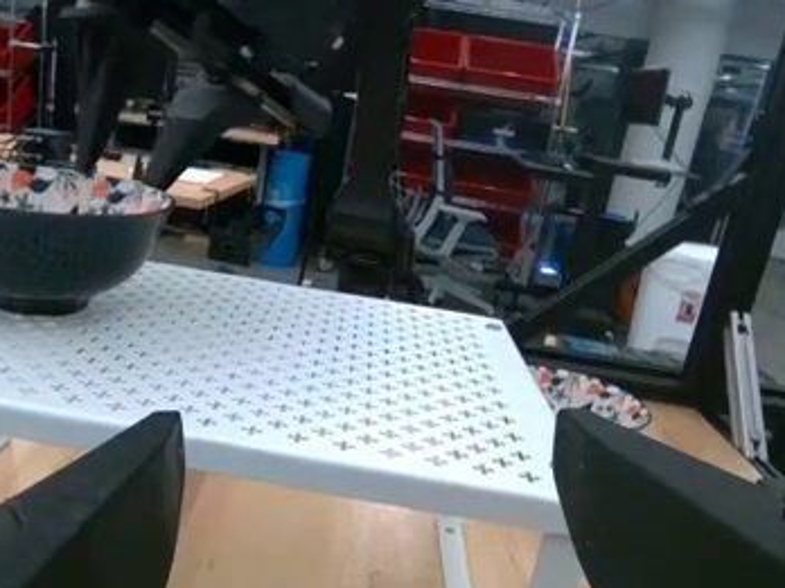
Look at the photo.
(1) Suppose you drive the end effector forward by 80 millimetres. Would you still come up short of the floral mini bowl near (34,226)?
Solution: Yep.
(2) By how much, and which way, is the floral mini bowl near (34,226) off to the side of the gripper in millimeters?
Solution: Best guess: 120 millimetres to the left.
